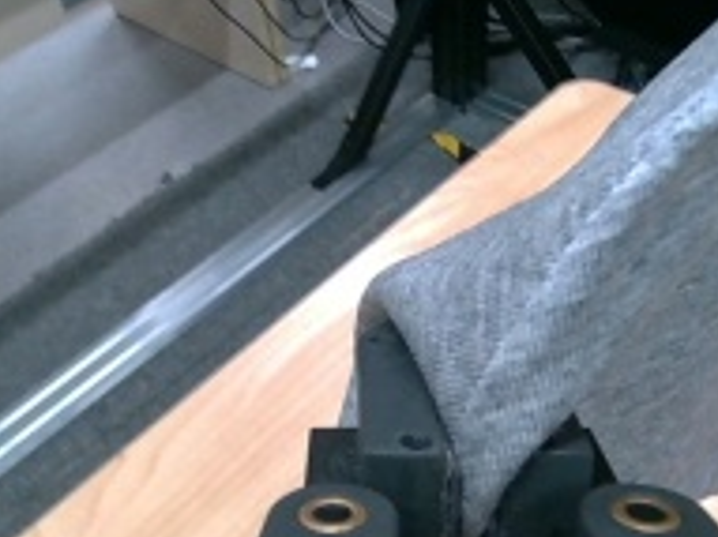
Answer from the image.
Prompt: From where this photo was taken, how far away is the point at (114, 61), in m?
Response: 1.824

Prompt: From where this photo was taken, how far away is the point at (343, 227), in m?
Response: 1.413

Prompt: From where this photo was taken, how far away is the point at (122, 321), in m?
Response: 1.295

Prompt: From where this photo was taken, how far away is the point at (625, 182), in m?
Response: 0.087

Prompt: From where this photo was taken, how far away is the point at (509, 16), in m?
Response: 1.476

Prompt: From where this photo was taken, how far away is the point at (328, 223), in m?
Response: 1.425

